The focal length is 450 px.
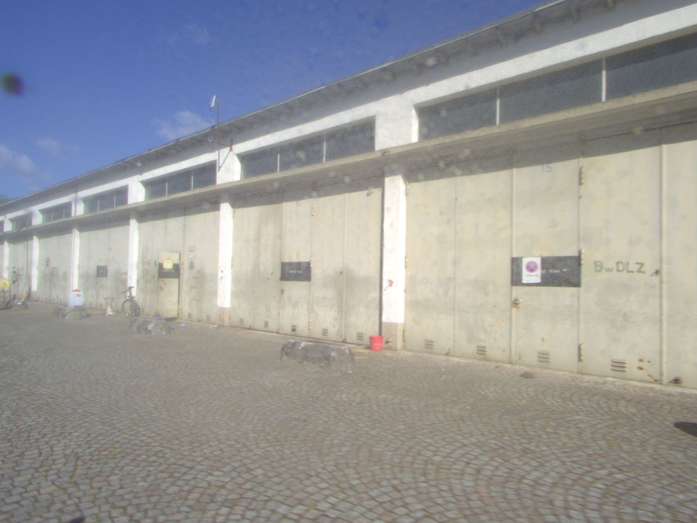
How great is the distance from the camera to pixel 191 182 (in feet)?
49.2

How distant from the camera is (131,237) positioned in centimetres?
1720

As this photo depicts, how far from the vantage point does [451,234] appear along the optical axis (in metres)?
8.50

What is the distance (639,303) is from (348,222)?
581 centimetres

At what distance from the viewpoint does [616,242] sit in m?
6.71

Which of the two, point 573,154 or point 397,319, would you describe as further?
point 397,319

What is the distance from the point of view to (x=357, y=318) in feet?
32.4

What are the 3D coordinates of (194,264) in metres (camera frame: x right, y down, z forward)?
(-4.91, 0.11, 14.39)

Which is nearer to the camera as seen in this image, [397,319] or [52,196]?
[397,319]

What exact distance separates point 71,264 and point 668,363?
927 inches

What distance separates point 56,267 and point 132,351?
1804 centimetres

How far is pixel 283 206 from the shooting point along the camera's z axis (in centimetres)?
1171

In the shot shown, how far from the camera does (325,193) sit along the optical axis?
10.7m

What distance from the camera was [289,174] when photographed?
1095cm

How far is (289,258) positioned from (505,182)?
5.70 m

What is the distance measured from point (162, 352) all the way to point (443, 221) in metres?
5.92

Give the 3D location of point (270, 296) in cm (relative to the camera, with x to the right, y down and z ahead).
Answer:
(-207, 90, 1188)

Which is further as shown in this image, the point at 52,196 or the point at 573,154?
the point at 52,196

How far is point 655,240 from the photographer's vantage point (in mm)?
6409

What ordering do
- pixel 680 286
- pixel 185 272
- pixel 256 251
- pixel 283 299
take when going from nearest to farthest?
pixel 680 286 → pixel 283 299 → pixel 256 251 → pixel 185 272

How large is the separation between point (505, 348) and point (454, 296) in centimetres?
128

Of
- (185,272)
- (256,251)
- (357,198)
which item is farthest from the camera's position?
(185,272)

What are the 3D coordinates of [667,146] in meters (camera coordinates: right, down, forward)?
(4.54, -1.57, 6.37)
